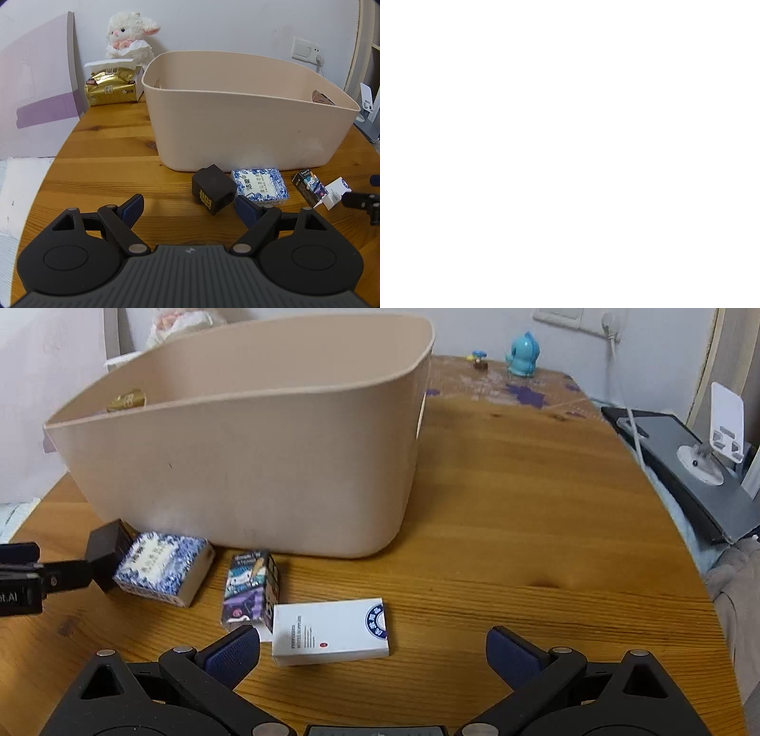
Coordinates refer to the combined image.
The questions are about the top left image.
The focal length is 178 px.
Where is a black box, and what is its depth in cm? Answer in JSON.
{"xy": [214, 189], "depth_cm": 17.5}
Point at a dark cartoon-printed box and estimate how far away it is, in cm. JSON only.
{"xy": [309, 187], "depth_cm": 18.3}
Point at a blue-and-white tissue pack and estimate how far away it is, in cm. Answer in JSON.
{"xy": [261, 186], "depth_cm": 18.6}
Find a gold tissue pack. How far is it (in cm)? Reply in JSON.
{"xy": [111, 87], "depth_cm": 35.4}
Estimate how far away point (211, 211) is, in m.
0.18
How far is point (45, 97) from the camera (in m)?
0.45
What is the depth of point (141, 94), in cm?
41.1
